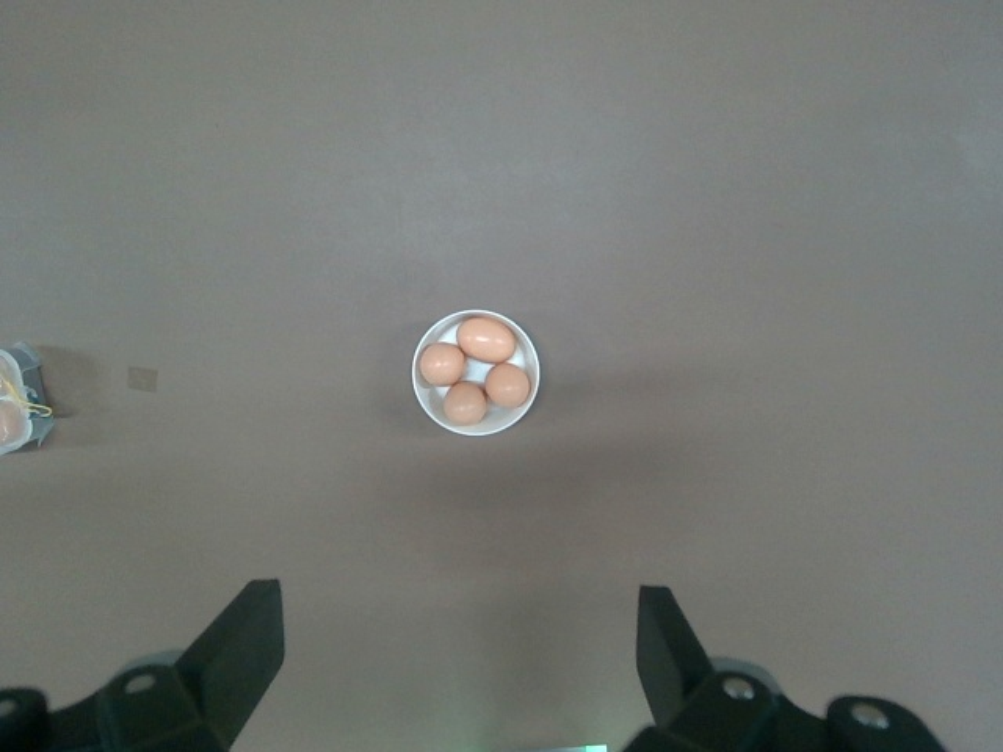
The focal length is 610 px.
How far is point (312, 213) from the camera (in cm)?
58.8
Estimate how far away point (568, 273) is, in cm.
60.0
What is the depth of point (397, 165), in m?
0.581
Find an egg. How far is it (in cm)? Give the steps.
Location: (486, 340)
Opposite edges: (457, 330), (514, 348)
Apparent size = √((514 − 457)² + (348 − 330)²) = 60 px
Actual size ≈ 5.6 cm
Depth = focal length × actual size / apparent size = 610 × 5.6 / 60 = 56.9 cm
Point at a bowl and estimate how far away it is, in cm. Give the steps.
Location: (499, 419)
Opposite edges: (476, 310), (476, 436)
Apparent size = 436 − 310 = 126 px
Actual size ≈ 12.0 cm
Depth = focal length × actual size / apparent size = 610 × 12.0 / 126 = 58.1 cm
